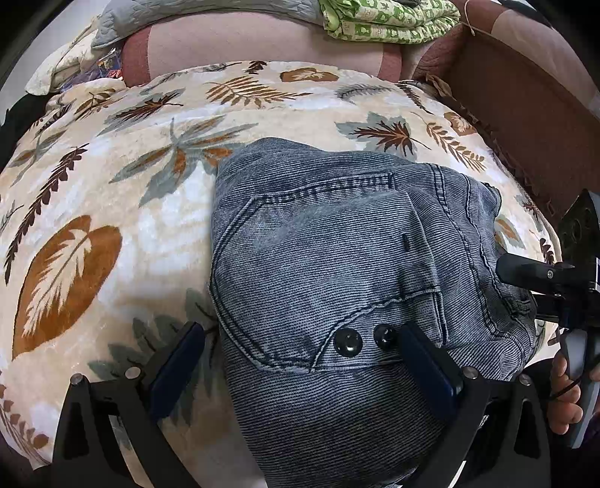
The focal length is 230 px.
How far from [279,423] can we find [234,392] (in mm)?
27

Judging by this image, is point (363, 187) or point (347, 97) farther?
point (347, 97)

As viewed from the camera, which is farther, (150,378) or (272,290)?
(272,290)

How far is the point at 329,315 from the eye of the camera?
0.101m

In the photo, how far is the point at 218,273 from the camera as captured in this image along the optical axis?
11.7 centimetres

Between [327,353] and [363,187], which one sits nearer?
[327,353]

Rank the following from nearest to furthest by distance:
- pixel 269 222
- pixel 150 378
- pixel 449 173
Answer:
pixel 150 378 → pixel 269 222 → pixel 449 173

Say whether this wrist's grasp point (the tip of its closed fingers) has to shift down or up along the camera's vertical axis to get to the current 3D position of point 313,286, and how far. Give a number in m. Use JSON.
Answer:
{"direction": "up", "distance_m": 0.021}

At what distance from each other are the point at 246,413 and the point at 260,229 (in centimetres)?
9.5

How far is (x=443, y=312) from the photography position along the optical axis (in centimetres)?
10.0

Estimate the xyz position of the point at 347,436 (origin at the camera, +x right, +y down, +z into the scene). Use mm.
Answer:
(20, 75, 74)

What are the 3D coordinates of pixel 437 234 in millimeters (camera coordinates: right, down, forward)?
(83, -14, 120)

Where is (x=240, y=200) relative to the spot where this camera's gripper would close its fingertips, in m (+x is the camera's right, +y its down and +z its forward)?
(-0.036, -0.070, 0.005)

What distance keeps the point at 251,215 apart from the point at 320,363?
8.8cm

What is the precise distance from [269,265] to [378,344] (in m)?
0.065

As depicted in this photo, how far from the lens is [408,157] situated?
0.254 metres

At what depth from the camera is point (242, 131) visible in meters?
0.229

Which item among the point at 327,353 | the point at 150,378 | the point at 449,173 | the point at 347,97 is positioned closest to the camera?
the point at 150,378

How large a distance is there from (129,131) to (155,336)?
11.02 inches

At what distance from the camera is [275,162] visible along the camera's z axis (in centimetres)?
14.1

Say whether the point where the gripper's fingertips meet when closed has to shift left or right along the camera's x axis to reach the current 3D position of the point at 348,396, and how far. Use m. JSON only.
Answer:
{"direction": "right", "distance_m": 0.022}

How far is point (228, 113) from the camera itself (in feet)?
0.811

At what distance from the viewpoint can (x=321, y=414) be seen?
8.1 cm

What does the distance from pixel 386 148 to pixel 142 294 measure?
30.0 centimetres

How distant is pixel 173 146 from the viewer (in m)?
0.203

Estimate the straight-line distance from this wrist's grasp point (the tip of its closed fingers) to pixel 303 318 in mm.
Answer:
31

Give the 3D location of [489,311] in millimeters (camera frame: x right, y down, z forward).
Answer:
(118, 33, 104)
